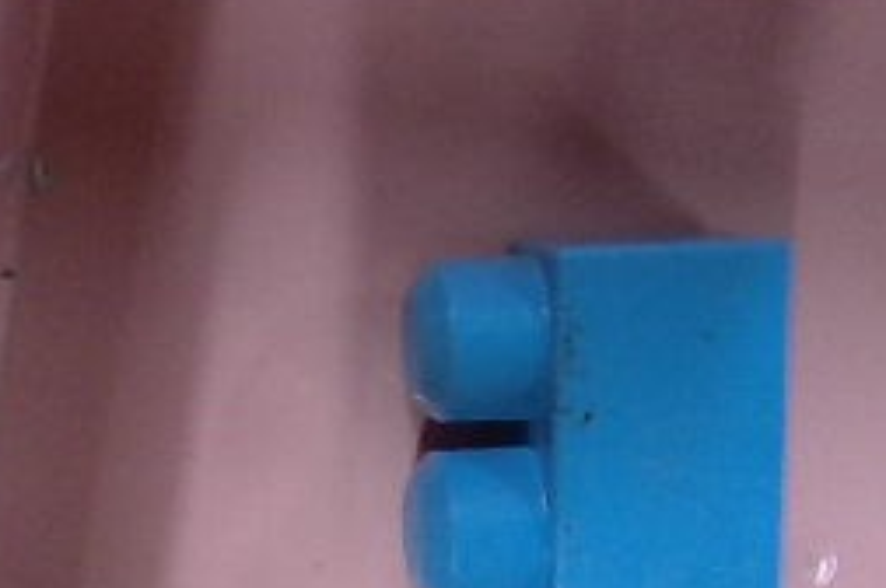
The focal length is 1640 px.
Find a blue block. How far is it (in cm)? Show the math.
Pixel: (618, 530)
Opposite edges: (407, 526), (779, 526)
Size in the image = 779 - 407 = 372 px
Physical size ≈ 6.0 cm
Distance from the camera = focal length * physical size / size in the image = 1640 * 6.0 / 372 = 26.5 cm
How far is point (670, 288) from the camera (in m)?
0.252
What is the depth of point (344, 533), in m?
0.293
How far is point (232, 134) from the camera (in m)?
0.273
